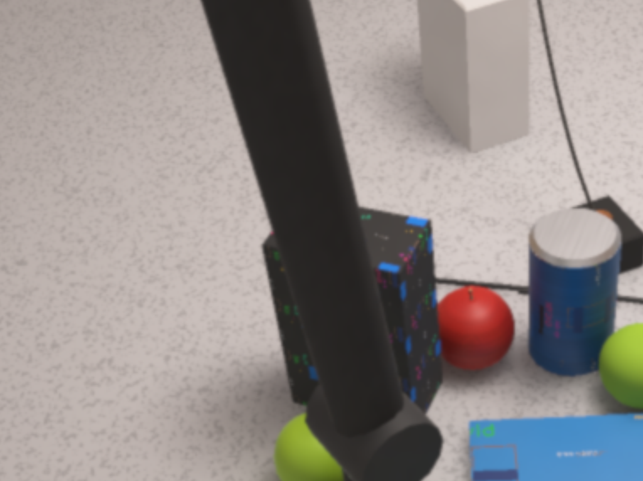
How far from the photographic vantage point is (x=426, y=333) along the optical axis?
0.885 meters

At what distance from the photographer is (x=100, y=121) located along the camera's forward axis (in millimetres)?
1300

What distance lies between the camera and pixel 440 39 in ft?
3.803

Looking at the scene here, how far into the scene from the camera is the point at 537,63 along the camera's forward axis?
128.2 centimetres

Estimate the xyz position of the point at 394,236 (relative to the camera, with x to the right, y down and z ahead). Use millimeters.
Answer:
(51, -3, 834)

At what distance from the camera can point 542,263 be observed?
2.865 ft

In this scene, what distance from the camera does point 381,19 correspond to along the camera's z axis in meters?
1.391

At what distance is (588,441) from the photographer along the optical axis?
869 millimetres

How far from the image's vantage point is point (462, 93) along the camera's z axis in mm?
1146

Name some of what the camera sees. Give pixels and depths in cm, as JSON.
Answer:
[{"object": "can", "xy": [573, 290], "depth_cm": 87.4}]
